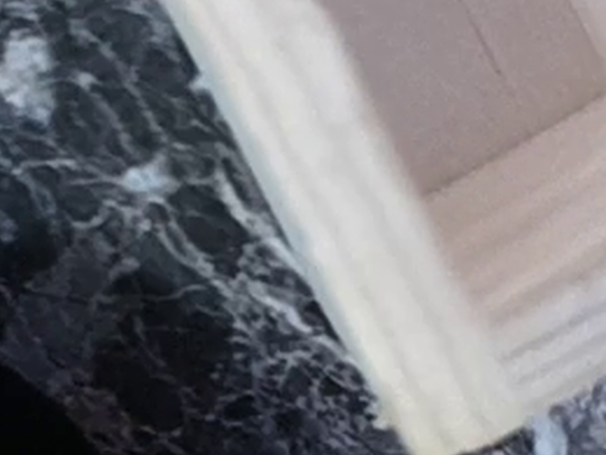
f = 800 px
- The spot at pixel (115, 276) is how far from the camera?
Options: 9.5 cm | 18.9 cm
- 9.5 cm
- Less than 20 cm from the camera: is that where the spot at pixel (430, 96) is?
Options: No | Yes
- Yes
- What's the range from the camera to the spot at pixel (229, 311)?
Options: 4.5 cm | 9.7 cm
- 9.7 cm
